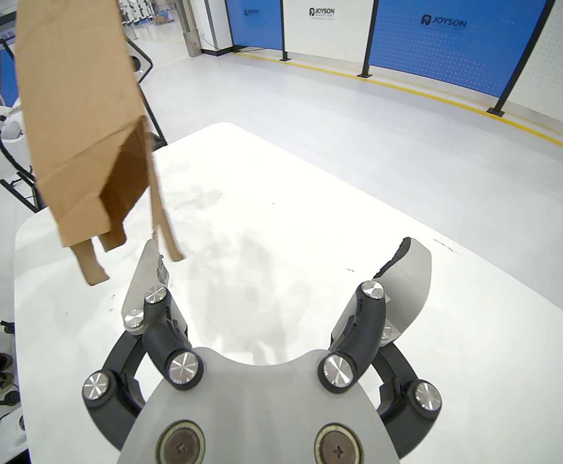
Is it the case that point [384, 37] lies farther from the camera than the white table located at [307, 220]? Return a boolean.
true
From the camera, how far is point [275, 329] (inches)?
10.3 in
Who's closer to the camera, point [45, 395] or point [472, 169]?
point [45, 395]
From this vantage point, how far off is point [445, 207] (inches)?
42.7 in
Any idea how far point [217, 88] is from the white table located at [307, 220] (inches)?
109.5 in
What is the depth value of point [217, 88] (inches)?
97.8 in
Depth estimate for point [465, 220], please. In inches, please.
40.2 in
